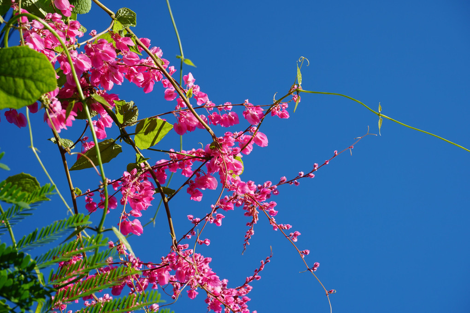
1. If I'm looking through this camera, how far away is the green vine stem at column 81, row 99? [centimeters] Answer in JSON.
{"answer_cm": 45.8}
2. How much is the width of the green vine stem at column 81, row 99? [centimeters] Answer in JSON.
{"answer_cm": 0.5}
